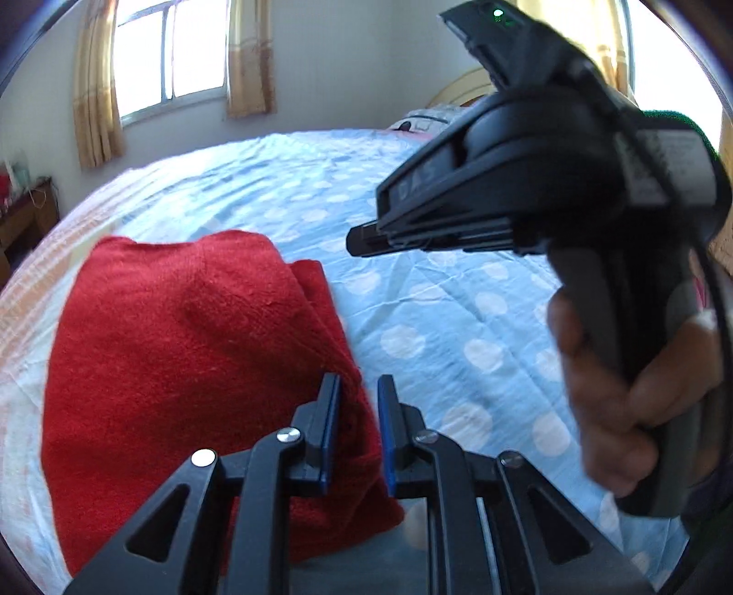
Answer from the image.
- I'm wondering how far the point at (118, 315) is from the folded red sweater seen at (183, 343). Report lengths in inches.
- 2 in
- whether the folded red sweater seen at (183, 343) is farther from the viewer than the blue dotted sheet seen at (457, 319)
- no
- how far away is the point at (166, 229) from the camera in this shot
Report lengths in inches.
- 13 in
- Give me the depth of the point at (233, 362). Report lengths in inches.
- 4 in
- hey which is further back, the point at (301, 481) or the point at (118, 315)
- the point at (118, 315)
- How much distance separates the camera from the point at (161, 322) (inches)?
- 5 in
